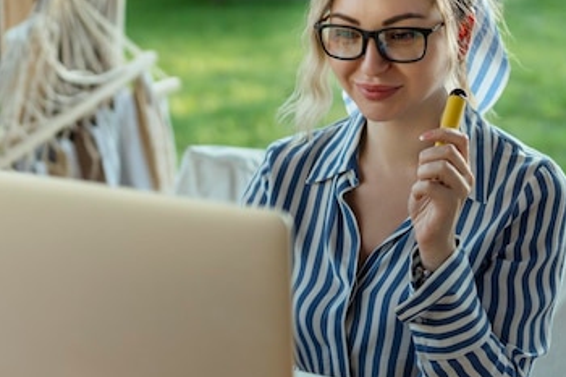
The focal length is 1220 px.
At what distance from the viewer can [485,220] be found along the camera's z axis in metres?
1.66

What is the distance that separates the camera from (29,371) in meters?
1.22

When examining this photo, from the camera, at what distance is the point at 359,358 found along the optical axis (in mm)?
1693

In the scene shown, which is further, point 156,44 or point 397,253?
point 156,44

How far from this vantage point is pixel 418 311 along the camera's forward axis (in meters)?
1.52

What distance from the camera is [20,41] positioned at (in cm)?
287

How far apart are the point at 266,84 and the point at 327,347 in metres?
3.99

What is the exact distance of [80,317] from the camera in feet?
3.79

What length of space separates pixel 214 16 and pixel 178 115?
0.61 metres

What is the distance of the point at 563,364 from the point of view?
6.73 ft

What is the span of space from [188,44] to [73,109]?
286 centimetres

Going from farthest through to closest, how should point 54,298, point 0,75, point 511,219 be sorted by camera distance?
point 0,75 > point 511,219 > point 54,298

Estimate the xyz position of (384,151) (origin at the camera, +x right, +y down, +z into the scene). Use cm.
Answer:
(14, -5, 175)

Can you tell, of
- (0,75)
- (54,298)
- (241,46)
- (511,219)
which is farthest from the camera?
(241,46)

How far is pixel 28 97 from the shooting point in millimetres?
2918

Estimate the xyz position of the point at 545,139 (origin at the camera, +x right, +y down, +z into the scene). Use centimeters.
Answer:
(111, -21, 524)

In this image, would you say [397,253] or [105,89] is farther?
[105,89]

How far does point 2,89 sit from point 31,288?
1.81 m

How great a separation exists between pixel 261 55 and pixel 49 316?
4.61 m

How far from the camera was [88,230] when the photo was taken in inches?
44.0

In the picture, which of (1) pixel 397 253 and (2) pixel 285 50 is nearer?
(1) pixel 397 253

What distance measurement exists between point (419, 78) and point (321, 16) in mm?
189

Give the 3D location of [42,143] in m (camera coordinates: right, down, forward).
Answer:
(-0.58, -0.11, 2.94)
